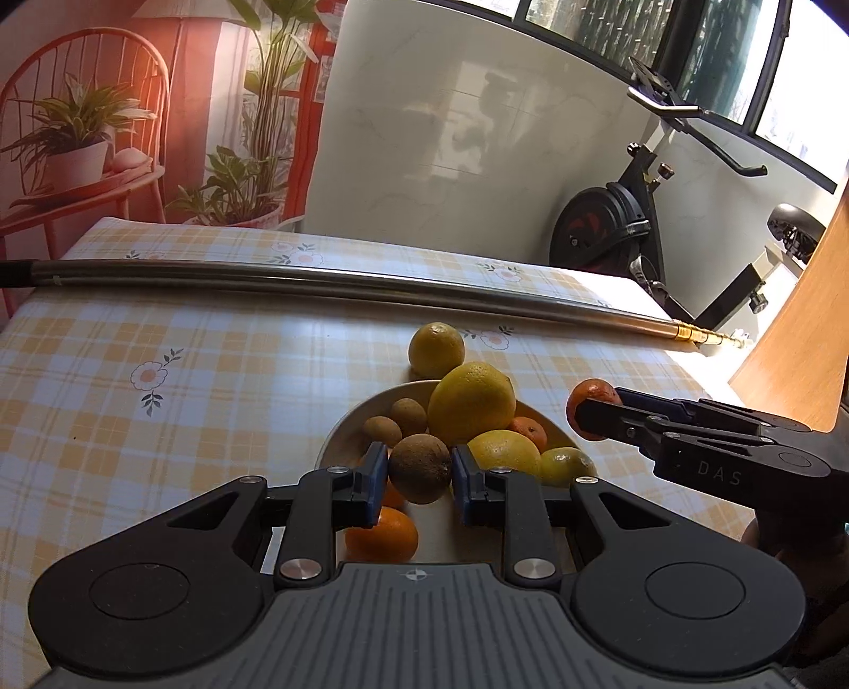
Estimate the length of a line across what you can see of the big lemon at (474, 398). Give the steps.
Physical span: about 6.0 cm
Opposite edges: (427, 416), (512, 385)
Span in the image = sqrt((512 - 427)^2 + (416 - 385)^2) = 90 px
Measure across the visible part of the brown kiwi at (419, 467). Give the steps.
Physical span: about 2.7 cm
Opposite edges: (419, 434), (419, 504)
Span in the image = 504 - 434 = 70 px
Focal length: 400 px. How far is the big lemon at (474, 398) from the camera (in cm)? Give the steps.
Depth = focal length * physical span / span in the image = 400 * 6.0 / 90 = 26.7 cm
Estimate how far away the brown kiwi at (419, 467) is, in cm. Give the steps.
Depth = focal length * physical span / span in the image = 400 * 2.7 / 70 = 15.4 cm
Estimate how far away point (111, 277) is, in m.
0.303
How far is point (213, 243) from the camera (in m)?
0.416
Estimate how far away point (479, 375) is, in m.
0.255
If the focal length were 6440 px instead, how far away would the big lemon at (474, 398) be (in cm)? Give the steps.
Depth = focal length * physical span / span in the image = 6440 * 6.0 / 90 = 429.3 cm
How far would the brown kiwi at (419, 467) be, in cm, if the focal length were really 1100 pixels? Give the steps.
Depth = focal length * physical span / span in the image = 1100 * 2.7 / 70 = 42.4 cm
